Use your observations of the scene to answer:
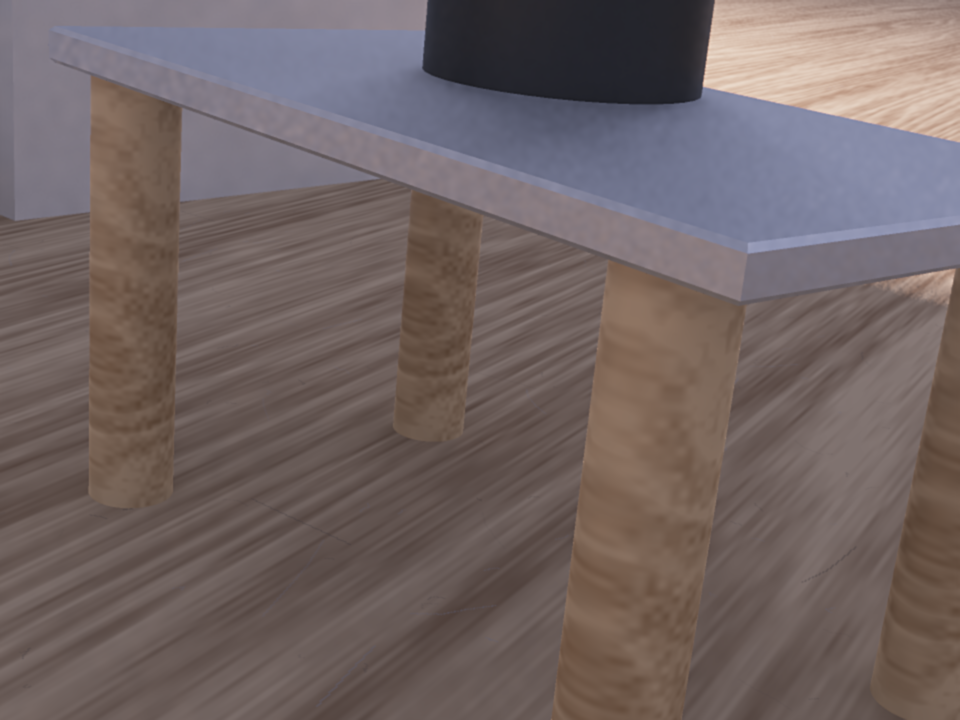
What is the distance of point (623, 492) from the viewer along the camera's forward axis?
19.6cm

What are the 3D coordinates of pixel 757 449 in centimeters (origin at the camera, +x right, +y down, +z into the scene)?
(7.9, 2.6, 40.5)

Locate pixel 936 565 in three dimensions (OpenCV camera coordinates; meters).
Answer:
(0.085, 0.038, 0.264)

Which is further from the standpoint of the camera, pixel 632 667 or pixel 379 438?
pixel 379 438

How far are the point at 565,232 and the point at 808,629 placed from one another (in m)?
0.15

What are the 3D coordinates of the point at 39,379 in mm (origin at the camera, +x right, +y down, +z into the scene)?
(-126, 6, 405)

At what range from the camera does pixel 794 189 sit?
0.21 meters

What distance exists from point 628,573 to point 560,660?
22mm

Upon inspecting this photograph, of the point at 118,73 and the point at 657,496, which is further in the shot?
the point at 118,73

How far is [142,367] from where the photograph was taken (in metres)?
0.32

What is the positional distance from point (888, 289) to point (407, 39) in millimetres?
312

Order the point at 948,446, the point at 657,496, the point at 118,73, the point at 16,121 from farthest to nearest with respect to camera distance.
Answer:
the point at 16,121 > the point at 118,73 > the point at 948,446 > the point at 657,496

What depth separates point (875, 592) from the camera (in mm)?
325

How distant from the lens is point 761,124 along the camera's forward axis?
0.882ft

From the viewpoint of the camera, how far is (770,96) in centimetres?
118.6

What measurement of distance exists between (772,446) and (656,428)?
8.86 inches

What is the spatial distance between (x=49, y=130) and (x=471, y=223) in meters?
0.27

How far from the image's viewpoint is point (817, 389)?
461mm

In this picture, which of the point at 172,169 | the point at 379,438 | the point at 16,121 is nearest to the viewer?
the point at 172,169

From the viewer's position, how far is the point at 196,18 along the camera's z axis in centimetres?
60.9

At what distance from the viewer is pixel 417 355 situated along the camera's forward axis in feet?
1.25

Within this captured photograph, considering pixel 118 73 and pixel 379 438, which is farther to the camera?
pixel 379 438

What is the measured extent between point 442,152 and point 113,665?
121 mm
